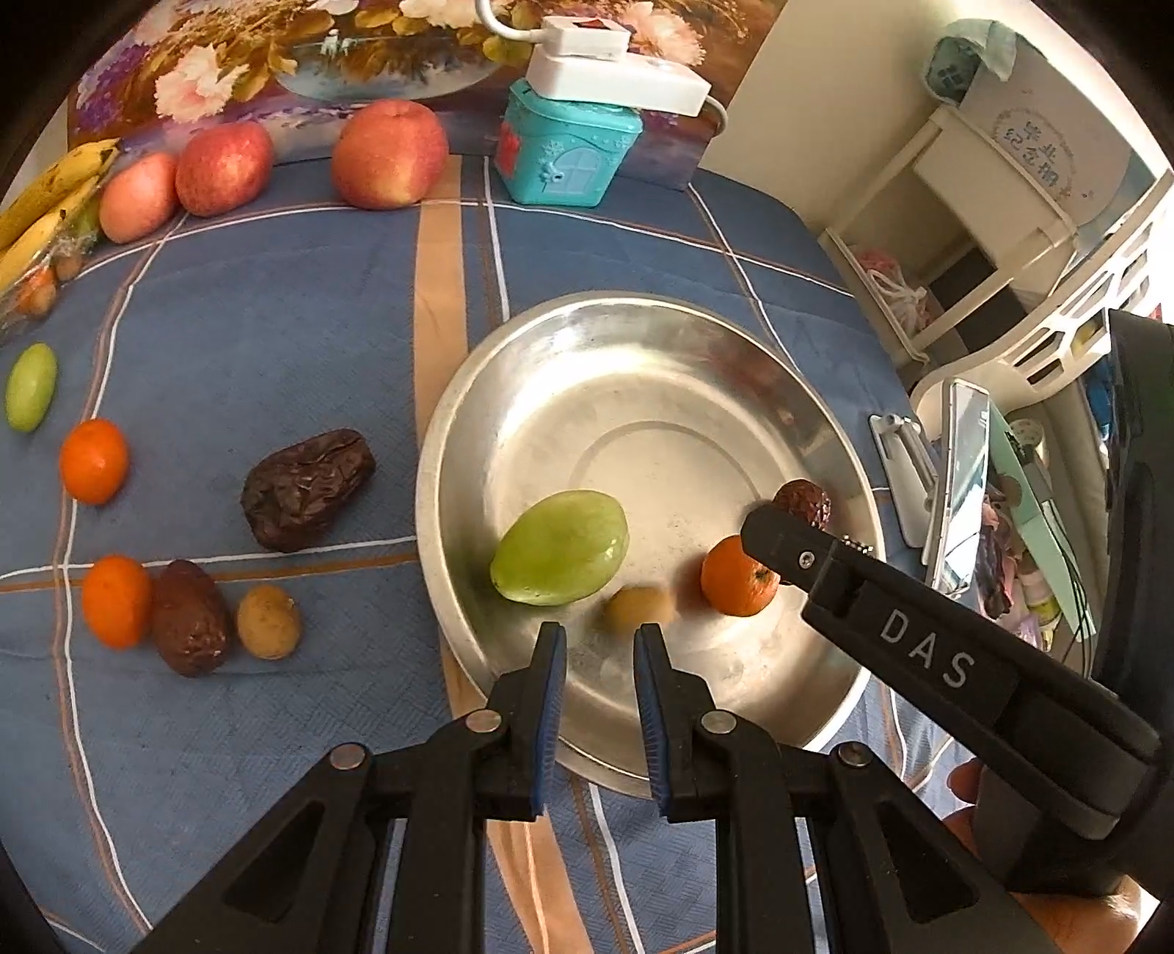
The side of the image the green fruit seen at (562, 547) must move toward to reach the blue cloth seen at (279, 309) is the left.
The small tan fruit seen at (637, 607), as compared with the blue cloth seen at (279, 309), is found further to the right in the image.
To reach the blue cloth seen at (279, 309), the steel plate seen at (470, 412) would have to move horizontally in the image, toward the left.
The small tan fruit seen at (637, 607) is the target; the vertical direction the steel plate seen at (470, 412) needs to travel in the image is down.
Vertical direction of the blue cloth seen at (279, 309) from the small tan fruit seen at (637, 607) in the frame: up
